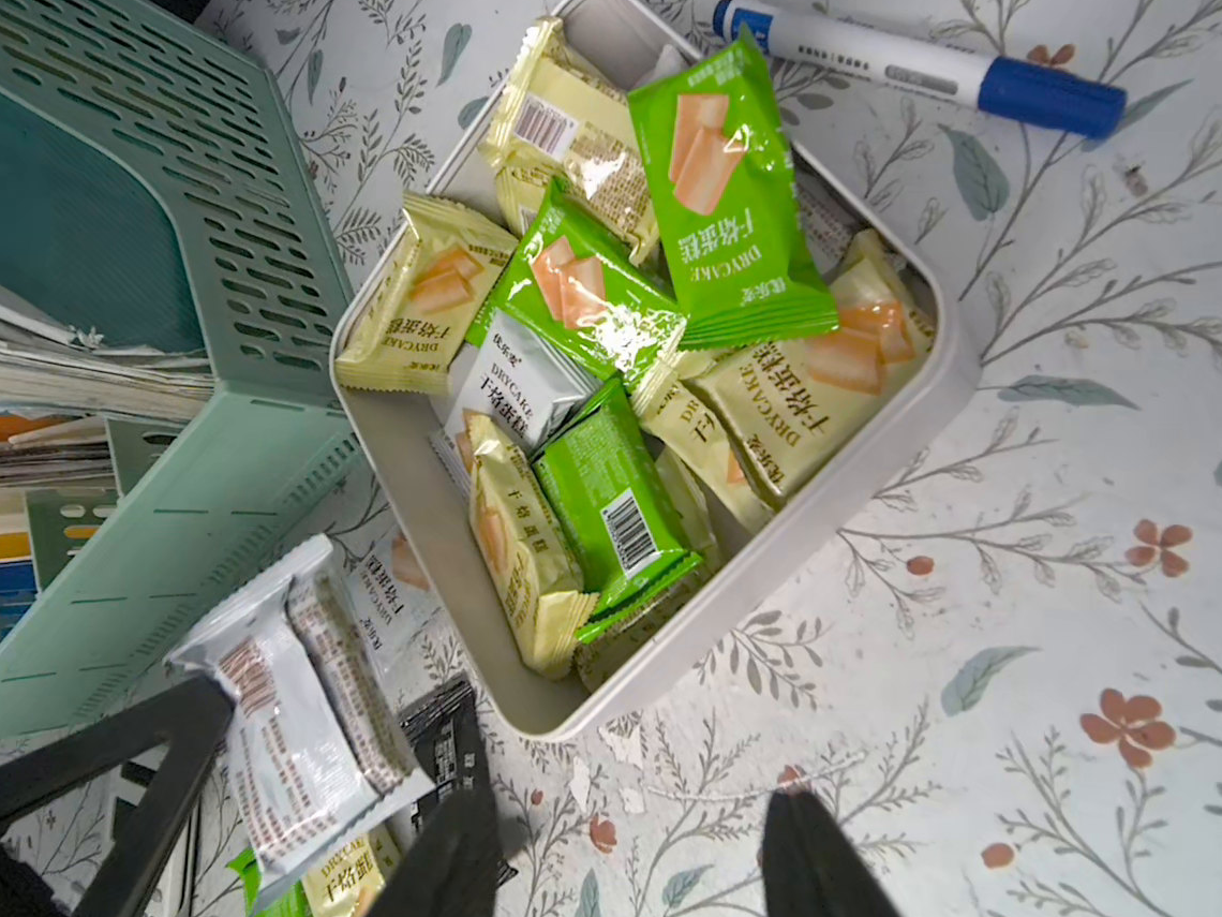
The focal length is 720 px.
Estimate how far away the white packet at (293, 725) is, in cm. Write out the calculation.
Physical span ≈ 7.6 cm
Edges: (238, 591), (343, 843)
Span in the image = √((343 - 238)² + (843 - 591)²) = 273 px
Distance from the camera = focal length × physical span / span in the image = 720 × 7.6 / 273 = 20.0 cm
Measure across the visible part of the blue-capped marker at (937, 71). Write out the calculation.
Physical span ≈ 14.4 cm
Edges: (712, 17), (1121, 115)
Span in the image = √((1121 - 712)² + (115 - 17)²) = 421 px
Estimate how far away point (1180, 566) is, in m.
0.196
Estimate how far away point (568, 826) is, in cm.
28.1
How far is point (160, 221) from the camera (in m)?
0.320
